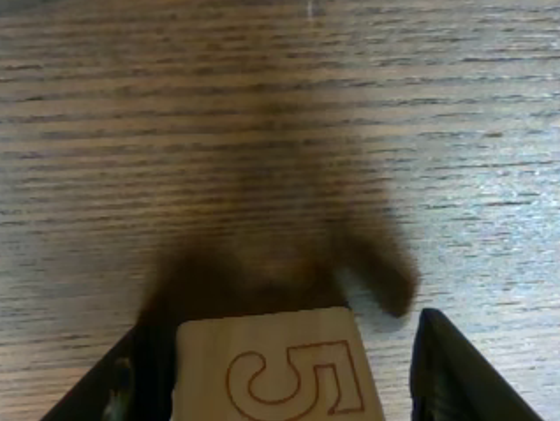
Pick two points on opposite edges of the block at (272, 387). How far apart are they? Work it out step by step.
Real size ~ 2.9 cm
Opposite edges: (176, 387), (374, 387)
Apparent size = 374 - 176 = 198 px
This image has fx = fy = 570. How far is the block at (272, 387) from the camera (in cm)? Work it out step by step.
Depth = focal length * real size / apparent size = 570 * 2.9 / 198 = 8.3 cm
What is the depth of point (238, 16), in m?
0.068
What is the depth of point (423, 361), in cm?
8.0
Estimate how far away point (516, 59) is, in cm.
7.5
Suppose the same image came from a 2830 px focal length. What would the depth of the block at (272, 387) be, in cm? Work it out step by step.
Depth = focal length * real size / apparent size = 2830 * 2.9 / 198 = 41.4 cm
